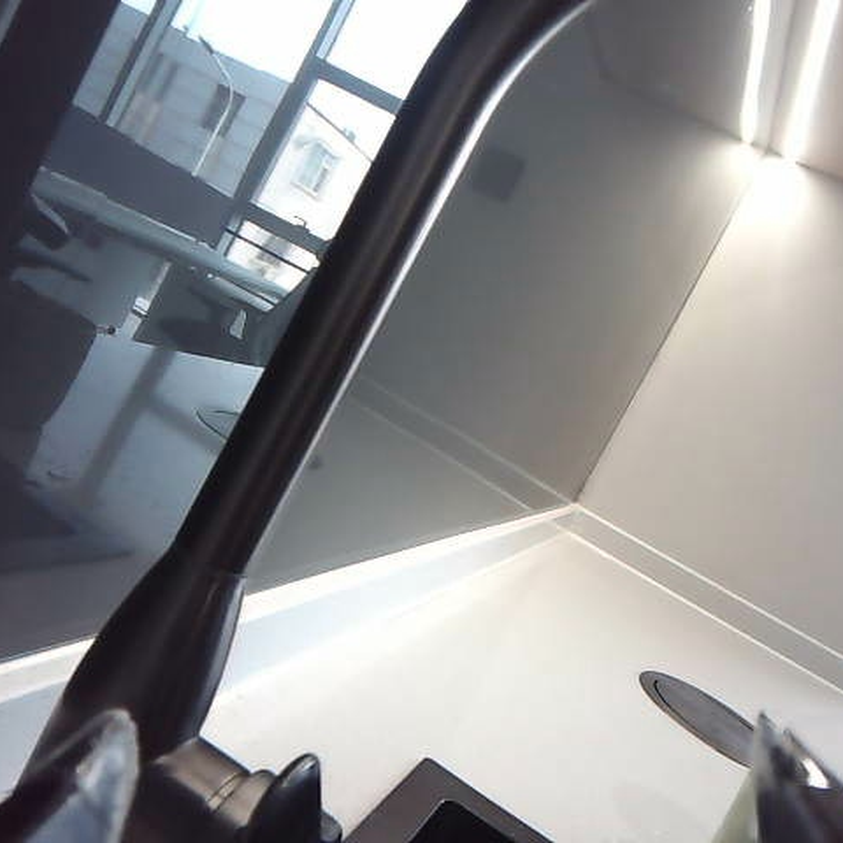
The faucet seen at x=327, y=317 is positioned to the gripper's left.
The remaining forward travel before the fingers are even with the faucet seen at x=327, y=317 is 0.146 meters.
